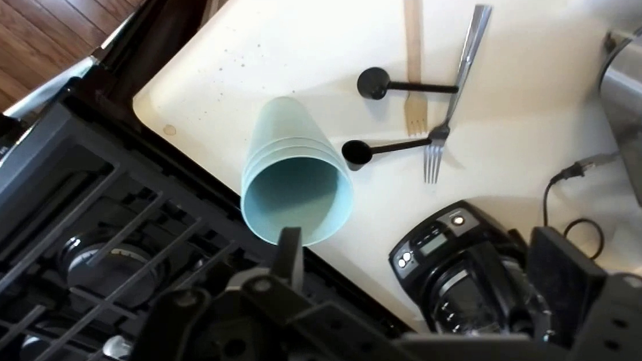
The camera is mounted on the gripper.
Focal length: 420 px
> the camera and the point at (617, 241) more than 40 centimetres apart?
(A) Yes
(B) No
A
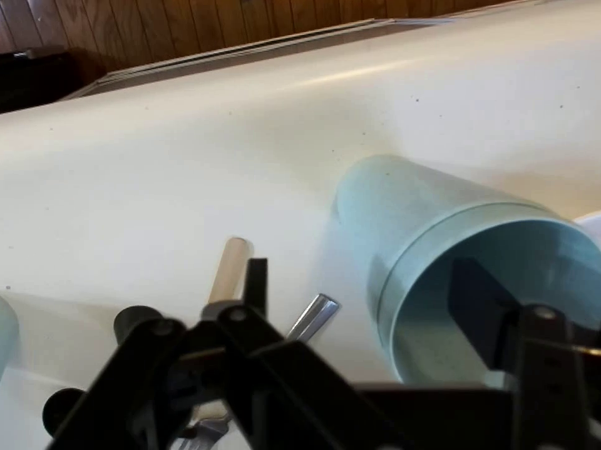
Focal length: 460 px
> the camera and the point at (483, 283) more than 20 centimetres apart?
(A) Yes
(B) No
B
